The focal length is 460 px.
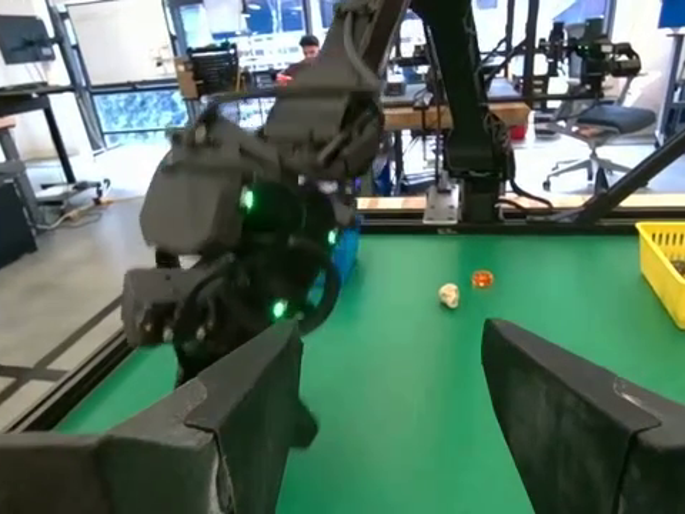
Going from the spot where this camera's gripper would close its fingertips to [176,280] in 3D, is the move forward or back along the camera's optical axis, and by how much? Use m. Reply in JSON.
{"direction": "forward", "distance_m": 0.158}

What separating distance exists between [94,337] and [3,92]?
2.408 metres

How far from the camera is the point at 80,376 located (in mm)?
429

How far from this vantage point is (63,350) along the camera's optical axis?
6.347ft

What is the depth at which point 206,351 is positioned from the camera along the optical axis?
0.260 meters

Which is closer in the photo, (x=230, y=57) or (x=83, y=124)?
(x=230, y=57)

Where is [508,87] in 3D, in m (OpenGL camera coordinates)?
(0.764, 0.777, -2.110)

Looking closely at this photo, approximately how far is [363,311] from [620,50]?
175.2cm

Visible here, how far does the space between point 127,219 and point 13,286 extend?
3.329 ft

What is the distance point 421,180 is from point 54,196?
2.782 meters

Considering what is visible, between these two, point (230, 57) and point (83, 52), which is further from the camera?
point (83, 52)

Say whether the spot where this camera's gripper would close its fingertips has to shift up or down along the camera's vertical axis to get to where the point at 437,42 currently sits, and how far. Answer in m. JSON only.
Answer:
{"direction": "up", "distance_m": 0.261}

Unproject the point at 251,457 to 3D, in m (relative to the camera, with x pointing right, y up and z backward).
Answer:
(-0.014, -0.032, -0.072)

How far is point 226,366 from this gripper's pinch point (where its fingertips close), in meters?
0.043

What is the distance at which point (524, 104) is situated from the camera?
1.827 m

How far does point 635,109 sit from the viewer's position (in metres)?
3.255

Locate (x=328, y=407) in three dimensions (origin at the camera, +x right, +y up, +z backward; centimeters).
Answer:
(-1.1, -12.5, -38.1)

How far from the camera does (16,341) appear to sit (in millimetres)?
2038

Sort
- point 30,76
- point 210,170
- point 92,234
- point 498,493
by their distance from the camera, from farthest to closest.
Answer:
point 30,76
point 92,234
point 498,493
point 210,170

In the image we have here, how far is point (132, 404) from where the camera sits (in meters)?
0.407

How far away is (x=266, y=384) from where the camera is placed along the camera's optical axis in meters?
0.079

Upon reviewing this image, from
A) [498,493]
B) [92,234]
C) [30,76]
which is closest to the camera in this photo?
[498,493]

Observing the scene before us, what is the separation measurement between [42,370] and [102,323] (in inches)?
13.39

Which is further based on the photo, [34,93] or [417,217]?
[34,93]

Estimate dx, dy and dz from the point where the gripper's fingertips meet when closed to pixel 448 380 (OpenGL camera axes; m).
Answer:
(0.081, -0.087, -0.291)

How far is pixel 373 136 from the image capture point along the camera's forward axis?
11.43 inches

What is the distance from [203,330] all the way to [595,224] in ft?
1.914
